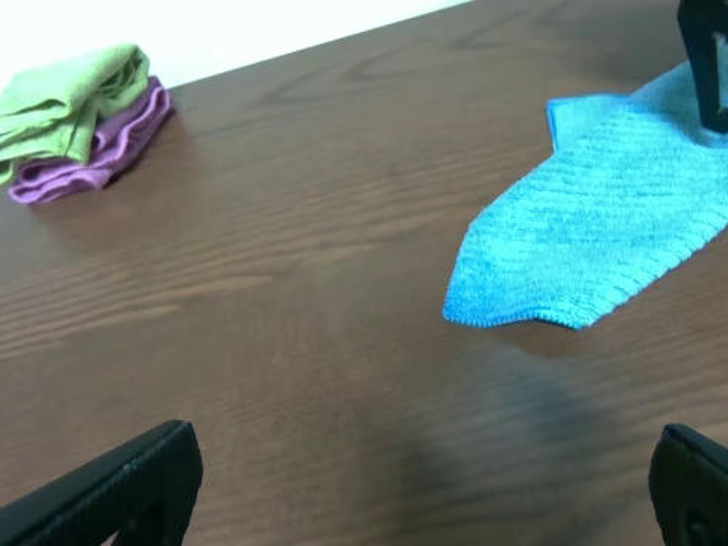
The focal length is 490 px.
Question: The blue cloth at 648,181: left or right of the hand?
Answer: Right

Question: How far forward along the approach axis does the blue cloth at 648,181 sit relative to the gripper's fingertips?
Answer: 9.0 inches

